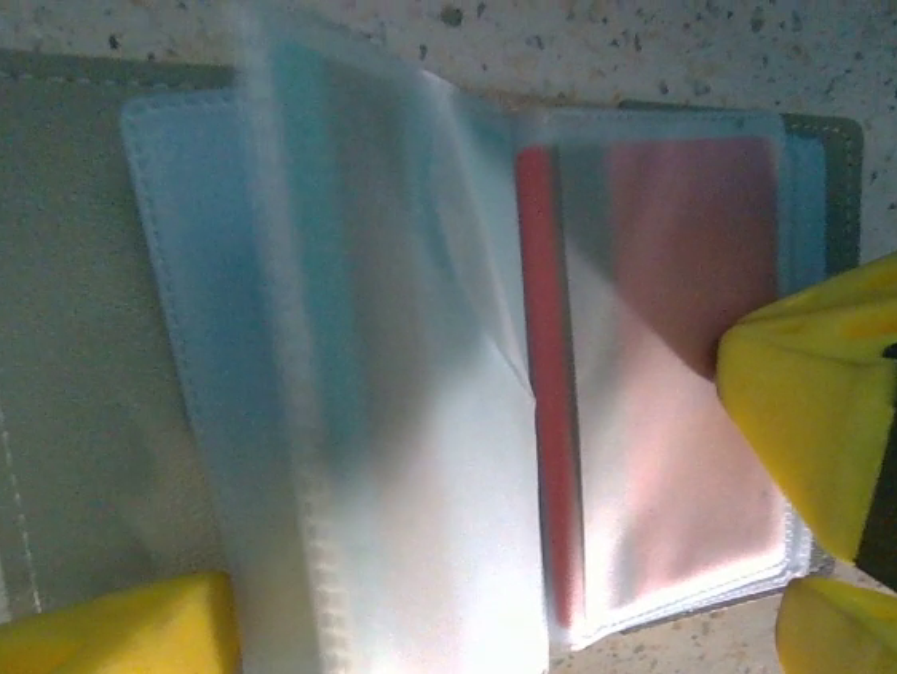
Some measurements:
- In a per-half count of items, which half's total, right or left, does the red credit card at pixel column 674, row 368 add to?
- Right.
- Which direction, left or right, would a camera pan that heads away from the red credit card at pixel column 674, row 368?
- Left.
